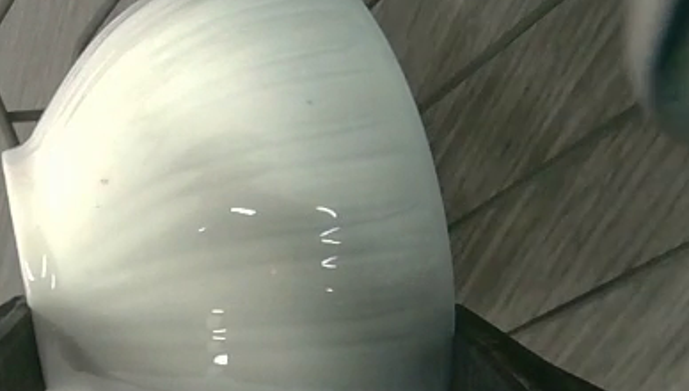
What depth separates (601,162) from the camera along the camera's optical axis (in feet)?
0.649

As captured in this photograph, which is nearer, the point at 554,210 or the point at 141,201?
the point at 141,201

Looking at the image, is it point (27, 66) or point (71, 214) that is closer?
point (71, 214)

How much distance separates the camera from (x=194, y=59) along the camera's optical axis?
120 mm

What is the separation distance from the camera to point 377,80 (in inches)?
4.90

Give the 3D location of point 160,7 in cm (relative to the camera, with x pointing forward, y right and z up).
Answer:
(12.9, -3.1, 3.2)

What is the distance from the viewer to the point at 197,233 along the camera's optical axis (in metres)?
0.116

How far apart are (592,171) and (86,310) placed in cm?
13.2

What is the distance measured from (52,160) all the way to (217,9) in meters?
0.037

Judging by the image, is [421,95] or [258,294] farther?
[421,95]

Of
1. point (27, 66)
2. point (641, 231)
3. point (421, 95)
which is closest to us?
point (641, 231)

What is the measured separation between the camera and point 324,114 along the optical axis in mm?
120

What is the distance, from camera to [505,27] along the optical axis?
0.209 metres

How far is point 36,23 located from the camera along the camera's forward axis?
33.0 centimetres

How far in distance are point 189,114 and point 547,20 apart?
117 mm

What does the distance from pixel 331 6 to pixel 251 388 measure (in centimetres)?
6.4

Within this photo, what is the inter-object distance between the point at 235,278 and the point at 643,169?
0.117 meters

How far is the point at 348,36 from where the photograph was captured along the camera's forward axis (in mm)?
126

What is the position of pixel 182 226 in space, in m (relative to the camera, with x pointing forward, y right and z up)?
(0.116, -0.025, -0.005)

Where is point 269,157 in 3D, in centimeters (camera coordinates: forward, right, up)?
(11.7, -1.2, 0.6)

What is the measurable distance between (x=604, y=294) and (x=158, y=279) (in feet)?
0.414

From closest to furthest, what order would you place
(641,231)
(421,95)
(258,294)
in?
1. (258,294)
2. (641,231)
3. (421,95)

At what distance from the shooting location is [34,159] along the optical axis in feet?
0.414
